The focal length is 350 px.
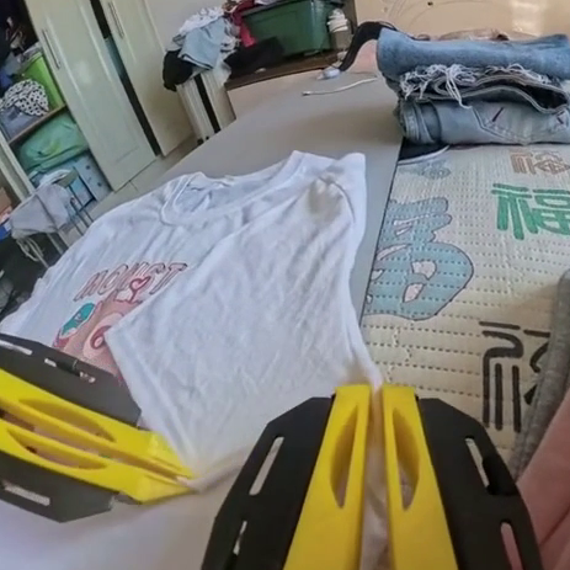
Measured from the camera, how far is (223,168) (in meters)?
0.613

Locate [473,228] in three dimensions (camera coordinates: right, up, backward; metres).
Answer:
(0.167, 0.061, -0.292)

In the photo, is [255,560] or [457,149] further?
[457,149]

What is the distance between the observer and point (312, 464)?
0.253 feet

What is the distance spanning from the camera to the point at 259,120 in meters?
0.879

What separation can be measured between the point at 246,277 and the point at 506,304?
209 millimetres

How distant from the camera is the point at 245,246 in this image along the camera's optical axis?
1.134ft

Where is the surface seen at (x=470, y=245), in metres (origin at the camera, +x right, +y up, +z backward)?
(0.155, 0.042, -0.273)

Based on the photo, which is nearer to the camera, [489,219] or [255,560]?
[255,560]

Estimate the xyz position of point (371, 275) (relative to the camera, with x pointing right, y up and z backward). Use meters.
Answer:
(0.068, 0.010, -0.278)

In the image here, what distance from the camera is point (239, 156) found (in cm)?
63.7

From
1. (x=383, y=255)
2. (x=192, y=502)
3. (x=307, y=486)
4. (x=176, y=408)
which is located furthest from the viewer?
(x=383, y=255)

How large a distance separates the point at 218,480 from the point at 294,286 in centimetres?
15.0

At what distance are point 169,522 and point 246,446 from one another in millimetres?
68

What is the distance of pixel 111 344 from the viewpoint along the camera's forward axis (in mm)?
308

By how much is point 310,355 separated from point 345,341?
0.025 metres

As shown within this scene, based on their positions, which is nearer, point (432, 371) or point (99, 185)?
point (432, 371)

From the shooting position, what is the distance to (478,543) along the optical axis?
1.84 inches

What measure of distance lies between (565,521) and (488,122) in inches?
19.01

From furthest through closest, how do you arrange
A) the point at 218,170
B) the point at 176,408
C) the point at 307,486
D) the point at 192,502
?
the point at 218,170 → the point at 176,408 → the point at 192,502 → the point at 307,486

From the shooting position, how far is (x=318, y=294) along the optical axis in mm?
254

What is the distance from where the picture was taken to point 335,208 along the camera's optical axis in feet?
1.065

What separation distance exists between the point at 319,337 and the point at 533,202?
0.276 meters
